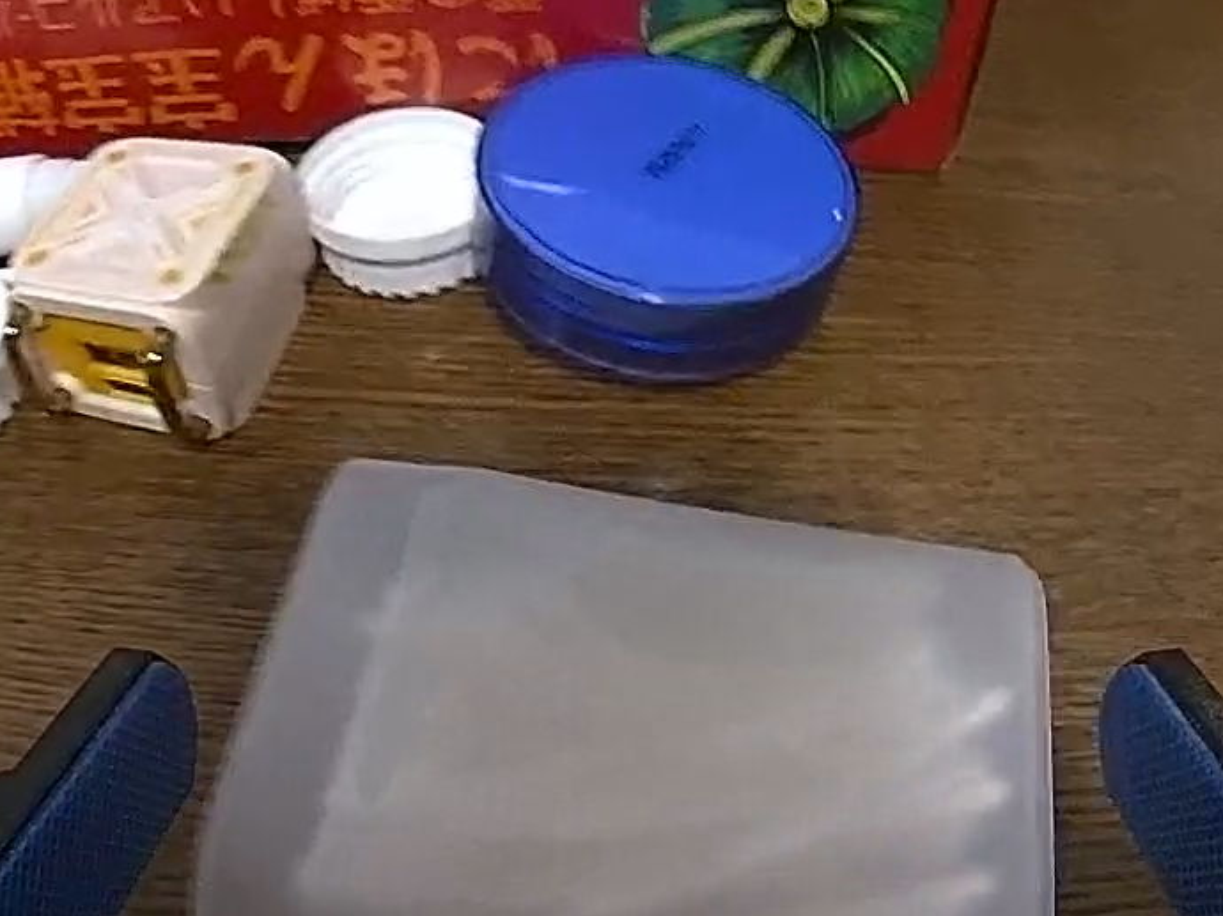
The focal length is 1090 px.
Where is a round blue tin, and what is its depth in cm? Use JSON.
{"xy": [669, 217], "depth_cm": 17.2}
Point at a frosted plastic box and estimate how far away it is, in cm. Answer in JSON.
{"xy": [651, 801], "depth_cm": 9.9}
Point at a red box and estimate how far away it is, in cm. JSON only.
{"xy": [314, 22], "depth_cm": 19.7}
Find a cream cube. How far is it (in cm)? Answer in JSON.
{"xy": [155, 287], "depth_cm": 15.4}
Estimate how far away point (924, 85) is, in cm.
21.1
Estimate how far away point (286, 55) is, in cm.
20.3
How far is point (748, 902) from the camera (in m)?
0.09
